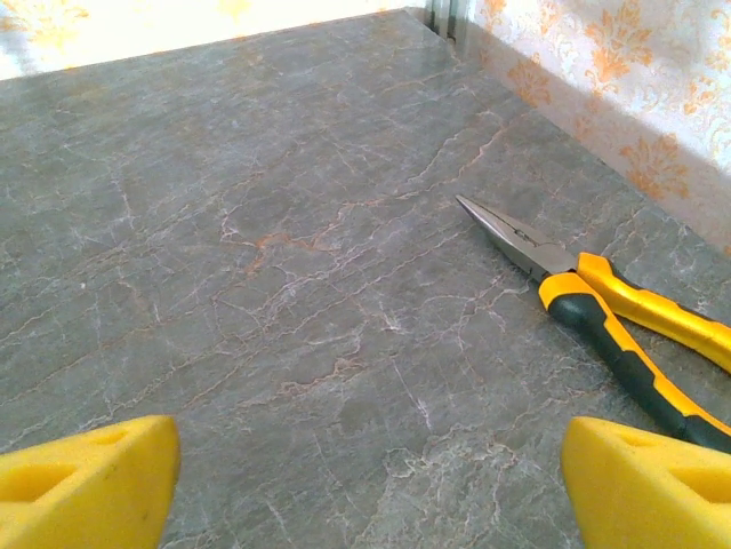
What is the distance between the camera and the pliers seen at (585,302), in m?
0.182
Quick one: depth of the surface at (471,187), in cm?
25.9
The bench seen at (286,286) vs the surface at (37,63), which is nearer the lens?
bench seen at (286,286)
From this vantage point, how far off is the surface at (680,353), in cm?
18.3
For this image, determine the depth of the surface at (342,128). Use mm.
301
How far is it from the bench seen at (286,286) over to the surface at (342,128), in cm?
13.8
